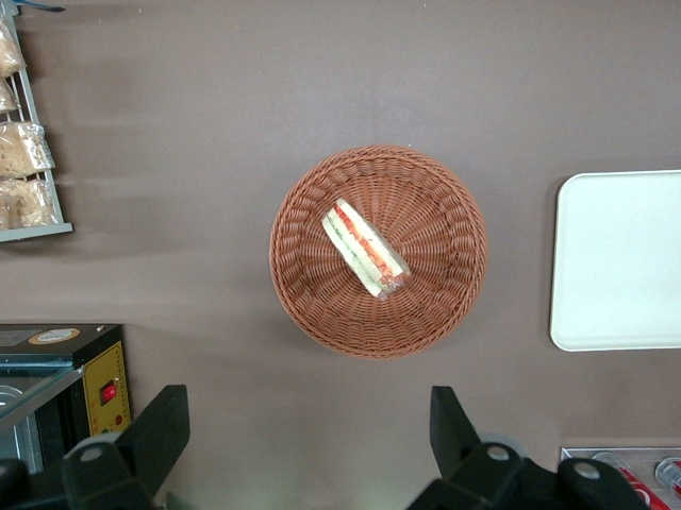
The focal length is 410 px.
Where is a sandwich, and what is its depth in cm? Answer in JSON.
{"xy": [365, 251], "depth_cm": 51.2}
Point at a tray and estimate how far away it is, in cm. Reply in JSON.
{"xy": [623, 260], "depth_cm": 60.3}
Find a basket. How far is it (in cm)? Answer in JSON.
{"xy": [426, 308], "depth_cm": 60.7}
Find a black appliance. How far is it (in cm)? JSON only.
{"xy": [64, 372], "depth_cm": 52.1}
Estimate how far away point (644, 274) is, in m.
0.60
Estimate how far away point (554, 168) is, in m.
0.58
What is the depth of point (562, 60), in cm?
55.8
